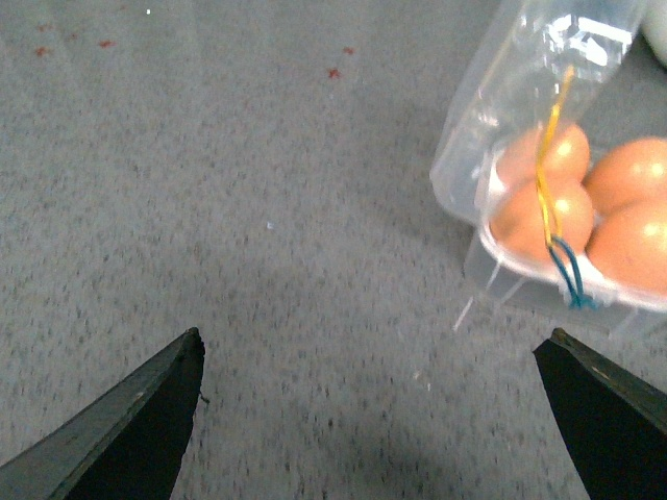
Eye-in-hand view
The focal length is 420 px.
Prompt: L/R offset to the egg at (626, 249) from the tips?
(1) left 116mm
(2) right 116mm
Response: 2

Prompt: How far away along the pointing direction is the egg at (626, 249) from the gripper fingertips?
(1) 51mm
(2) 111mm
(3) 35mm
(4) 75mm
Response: 4

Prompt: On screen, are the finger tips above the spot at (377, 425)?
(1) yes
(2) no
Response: 1

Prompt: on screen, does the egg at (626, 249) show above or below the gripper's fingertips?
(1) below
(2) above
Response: 2

